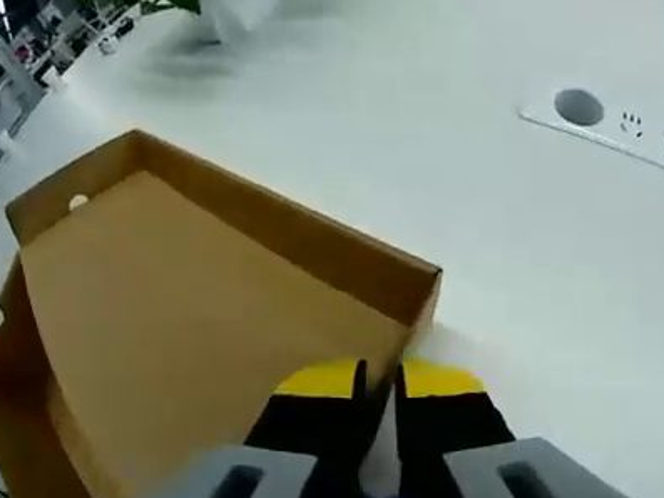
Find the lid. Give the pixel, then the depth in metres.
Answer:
(176, 313), 0.180 metres

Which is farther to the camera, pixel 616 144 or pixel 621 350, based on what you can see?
pixel 616 144

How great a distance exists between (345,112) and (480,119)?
0.11 m

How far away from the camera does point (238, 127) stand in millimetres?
317

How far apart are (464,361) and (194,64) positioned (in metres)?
0.50

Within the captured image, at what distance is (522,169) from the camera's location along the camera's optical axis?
0.652 feet

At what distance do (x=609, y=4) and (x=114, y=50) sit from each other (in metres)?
1.09

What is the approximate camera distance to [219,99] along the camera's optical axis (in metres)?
0.36

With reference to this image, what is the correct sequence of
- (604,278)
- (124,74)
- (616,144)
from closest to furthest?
1. (604,278)
2. (616,144)
3. (124,74)

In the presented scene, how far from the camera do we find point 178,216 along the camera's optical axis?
241 mm

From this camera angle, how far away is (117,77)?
57.2 centimetres

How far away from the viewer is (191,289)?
19.2cm

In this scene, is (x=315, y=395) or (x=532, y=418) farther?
(x=532, y=418)

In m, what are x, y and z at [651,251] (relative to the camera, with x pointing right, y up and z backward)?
(0.185, -0.009, -0.144)

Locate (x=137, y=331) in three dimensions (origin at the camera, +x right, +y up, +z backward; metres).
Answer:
(-0.107, -0.048, -0.169)

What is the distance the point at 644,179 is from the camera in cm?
16.1

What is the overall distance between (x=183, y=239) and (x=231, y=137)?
0.439 ft

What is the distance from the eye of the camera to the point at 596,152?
0.598ft
